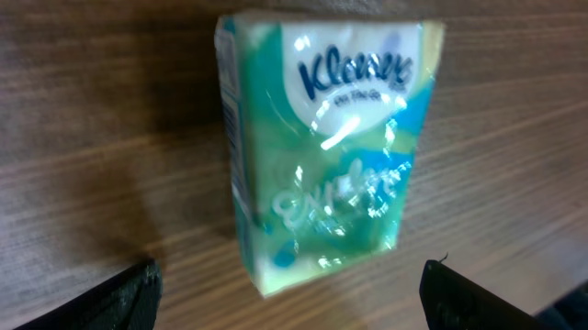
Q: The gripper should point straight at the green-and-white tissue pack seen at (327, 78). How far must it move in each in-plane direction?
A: 0.3 inches to the right, then 2.4 inches up
